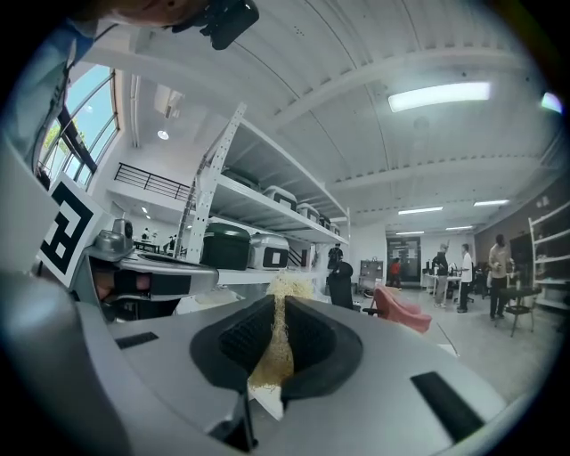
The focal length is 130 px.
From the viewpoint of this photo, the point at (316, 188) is 131.9cm away.
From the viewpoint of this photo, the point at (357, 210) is 400.8cm away.
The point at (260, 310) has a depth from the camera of 8.8cm.
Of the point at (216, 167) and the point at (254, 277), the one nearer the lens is the point at (216, 167).
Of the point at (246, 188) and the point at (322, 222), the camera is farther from the point at (322, 222).
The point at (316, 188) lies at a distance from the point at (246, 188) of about 88.8cm.
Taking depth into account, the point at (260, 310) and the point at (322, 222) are 152.3cm apart.
